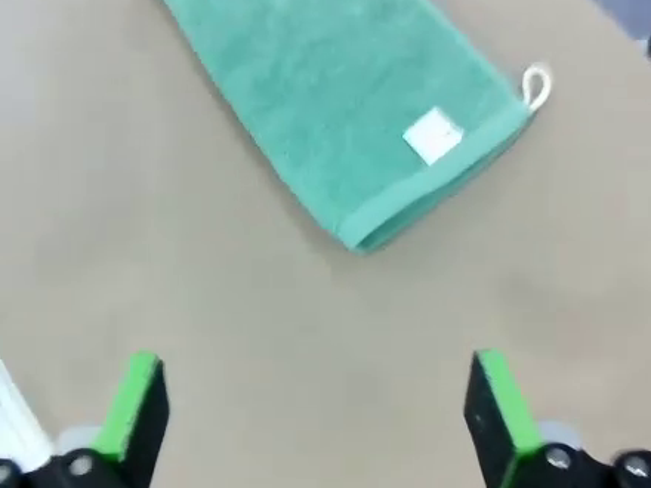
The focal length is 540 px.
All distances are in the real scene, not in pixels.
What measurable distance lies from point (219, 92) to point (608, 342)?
0.352 meters

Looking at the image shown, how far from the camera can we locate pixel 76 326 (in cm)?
42.0

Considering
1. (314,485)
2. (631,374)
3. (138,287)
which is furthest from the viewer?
(138,287)

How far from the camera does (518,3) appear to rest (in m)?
0.374

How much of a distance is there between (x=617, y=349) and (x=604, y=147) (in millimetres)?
146

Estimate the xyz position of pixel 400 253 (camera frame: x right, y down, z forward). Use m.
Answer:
(0.053, 0.007, 0.374)

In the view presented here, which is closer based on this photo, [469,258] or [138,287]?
[469,258]

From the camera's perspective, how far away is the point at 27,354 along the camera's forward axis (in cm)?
42.8

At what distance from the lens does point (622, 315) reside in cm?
33.9

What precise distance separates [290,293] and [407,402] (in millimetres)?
115

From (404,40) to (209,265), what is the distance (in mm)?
227

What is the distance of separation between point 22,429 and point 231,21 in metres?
0.553

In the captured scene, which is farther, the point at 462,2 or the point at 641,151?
the point at 462,2

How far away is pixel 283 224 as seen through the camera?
39.2cm

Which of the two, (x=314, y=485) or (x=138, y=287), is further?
(x=138, y=287)

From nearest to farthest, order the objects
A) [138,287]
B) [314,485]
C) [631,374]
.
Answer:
[631,374]
[314,485]
[138,287]

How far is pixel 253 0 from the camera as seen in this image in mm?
411

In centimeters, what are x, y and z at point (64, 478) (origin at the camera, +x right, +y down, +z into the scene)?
(-5.0, 4.6, 8.8)

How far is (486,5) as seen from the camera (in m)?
0.379

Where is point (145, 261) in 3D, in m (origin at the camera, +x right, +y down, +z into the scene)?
(-0.143, 0.014, 0.411)

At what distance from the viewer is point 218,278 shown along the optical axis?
0.398 meters

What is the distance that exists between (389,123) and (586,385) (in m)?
0.236

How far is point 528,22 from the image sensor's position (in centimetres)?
37.1
